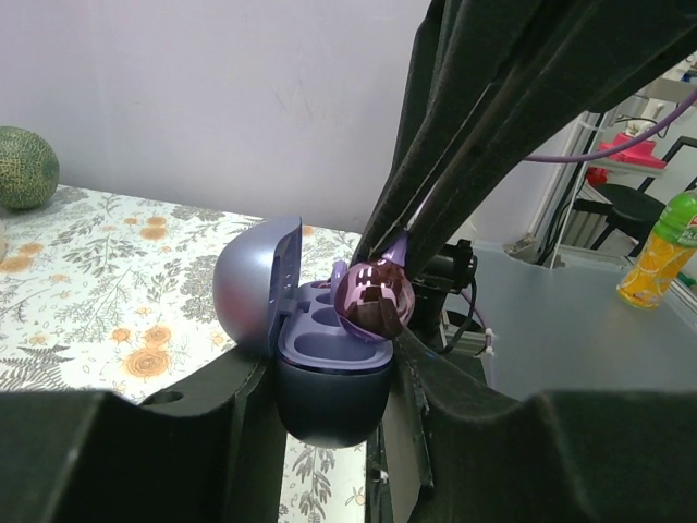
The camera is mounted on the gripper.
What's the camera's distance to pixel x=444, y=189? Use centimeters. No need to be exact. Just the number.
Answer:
9
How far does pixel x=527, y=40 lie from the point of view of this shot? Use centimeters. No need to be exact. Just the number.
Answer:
8
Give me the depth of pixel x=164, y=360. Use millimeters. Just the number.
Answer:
453
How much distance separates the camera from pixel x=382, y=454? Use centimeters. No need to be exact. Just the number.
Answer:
39
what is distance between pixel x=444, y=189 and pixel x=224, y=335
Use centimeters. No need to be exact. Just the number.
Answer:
45
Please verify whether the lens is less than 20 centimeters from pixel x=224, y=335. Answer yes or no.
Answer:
no
